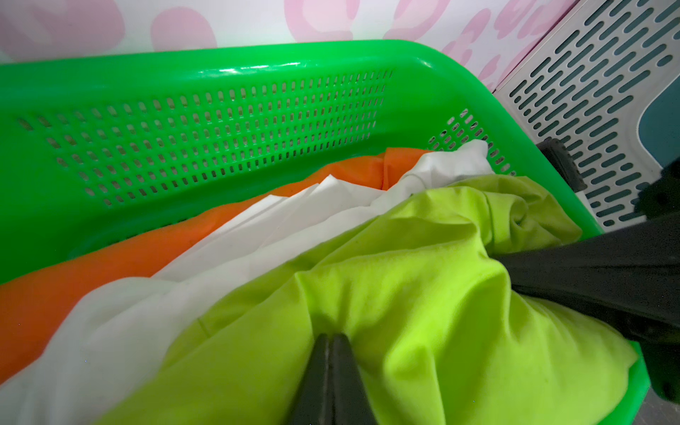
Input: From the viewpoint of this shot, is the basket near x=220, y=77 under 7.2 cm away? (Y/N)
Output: N
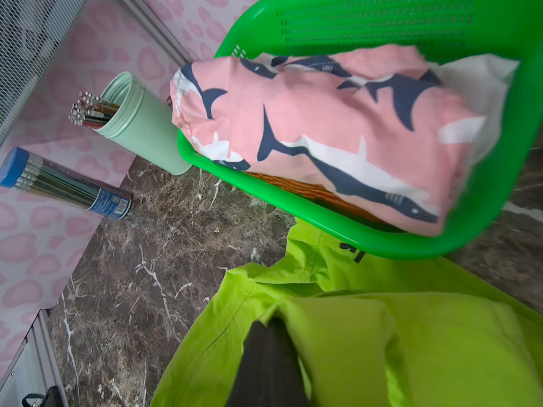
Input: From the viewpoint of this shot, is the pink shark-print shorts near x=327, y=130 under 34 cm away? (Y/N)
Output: Y
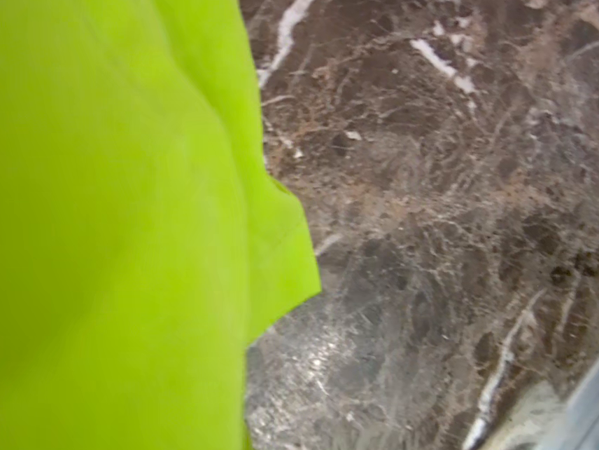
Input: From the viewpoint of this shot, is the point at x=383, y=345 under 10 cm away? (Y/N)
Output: N
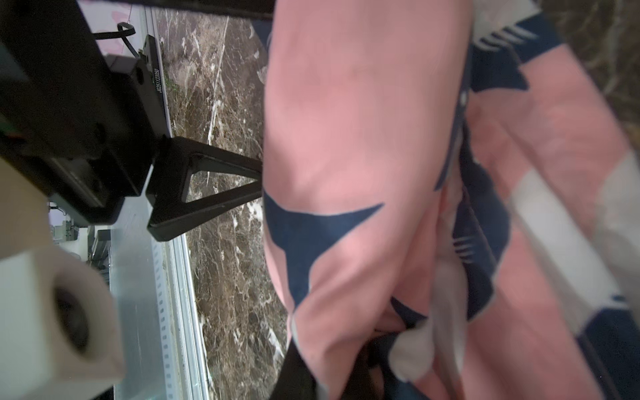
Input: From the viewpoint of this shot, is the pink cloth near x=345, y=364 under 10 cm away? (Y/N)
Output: Y
